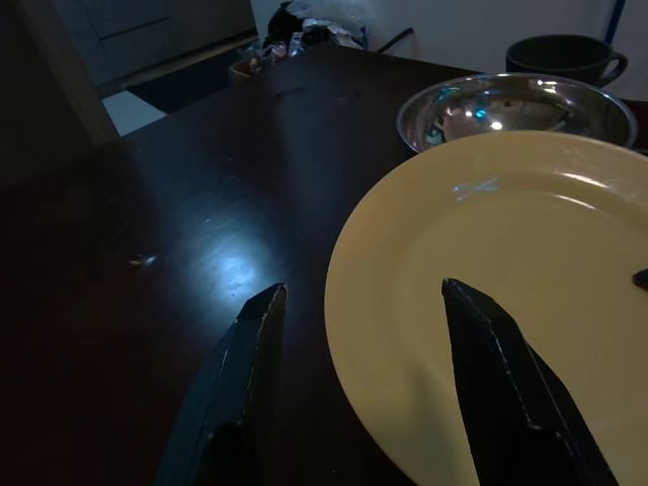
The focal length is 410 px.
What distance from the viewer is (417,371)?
0.179 m

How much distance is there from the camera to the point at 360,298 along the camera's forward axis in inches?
7.63

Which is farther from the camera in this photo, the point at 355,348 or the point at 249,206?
the point at 249,206

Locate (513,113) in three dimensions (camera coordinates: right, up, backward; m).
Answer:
(0.158, 0.107, -0.349)

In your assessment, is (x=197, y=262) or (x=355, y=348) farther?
(x=197, y=262)

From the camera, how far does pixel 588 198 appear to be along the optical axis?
22.5 cm

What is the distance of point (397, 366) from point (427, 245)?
7.5 centimetres

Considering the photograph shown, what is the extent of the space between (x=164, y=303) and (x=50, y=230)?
0.631 ft

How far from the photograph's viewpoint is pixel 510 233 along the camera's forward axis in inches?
8.92

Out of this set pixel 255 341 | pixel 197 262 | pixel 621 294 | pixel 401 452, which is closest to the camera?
pixel 255 341

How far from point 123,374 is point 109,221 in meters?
0.191

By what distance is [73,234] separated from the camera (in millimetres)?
392

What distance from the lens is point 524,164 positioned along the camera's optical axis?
23.5cm

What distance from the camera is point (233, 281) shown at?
0.307 metres

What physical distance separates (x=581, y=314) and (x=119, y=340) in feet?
0.916

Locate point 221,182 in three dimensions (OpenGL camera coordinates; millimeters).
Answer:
(-110, 58, -421)

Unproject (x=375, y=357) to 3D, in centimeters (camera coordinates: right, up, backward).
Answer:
(2.0, -5.0, -17.5)

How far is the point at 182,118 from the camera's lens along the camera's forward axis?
0.568m

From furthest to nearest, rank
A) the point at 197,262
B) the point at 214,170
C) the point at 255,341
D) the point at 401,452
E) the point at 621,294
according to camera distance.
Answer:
the point at 214,170, the point at 197,262, the point at 621,294, the point at 401,452, the point at 255,341

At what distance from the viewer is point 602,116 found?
300 millimetres

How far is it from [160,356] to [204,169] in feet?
0.782

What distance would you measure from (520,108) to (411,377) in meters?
0.273

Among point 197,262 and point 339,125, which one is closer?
point 197,262
